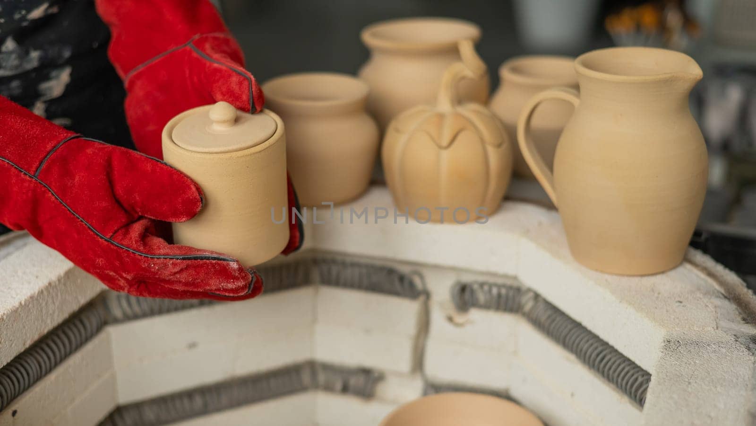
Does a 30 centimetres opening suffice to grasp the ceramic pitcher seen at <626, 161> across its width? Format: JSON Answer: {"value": true}
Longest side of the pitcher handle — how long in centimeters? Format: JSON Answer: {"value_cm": 9.8}
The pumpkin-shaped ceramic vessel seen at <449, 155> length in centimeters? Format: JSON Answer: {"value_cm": 15.9}
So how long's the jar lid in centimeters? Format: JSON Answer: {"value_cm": 8.1}
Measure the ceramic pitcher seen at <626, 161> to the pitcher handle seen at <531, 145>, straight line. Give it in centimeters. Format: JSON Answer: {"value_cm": 10.9}
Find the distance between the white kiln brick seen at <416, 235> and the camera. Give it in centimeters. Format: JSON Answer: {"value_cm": 101.4}
